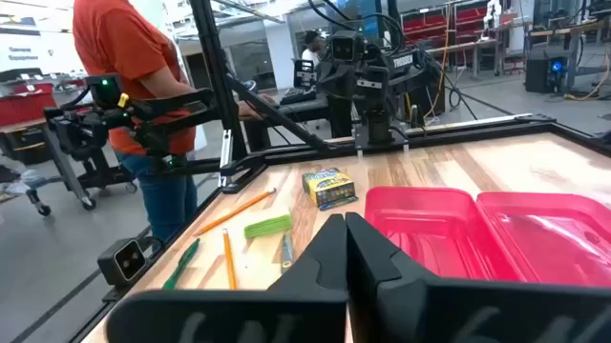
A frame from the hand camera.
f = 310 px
**Question:** Find the distance between the surface at (43, 152) and the orange shirt seen at (134, 77).
**Answer:** 3.10 metres.

**Question:** I need to know which of the surface at (576, 70) and the orange shirt seen at (134, 77) is farther from the camera.
**Answer:** The surface at (576, 70).

**Question:** The surface at (536, 90) and the surface at (127, 63): which one is nearer to the camera?
**Answer:** The surface at (127, 63).

**Question:** I want to know how far the surface at (43, 152) is from the camera.
**Answer:** 3.00 metres.

**Question:** Identify the one closer to the camera: the surface at (81, 48) or the surface at (62, 210).
**Answer:** The surface at (81, 48).

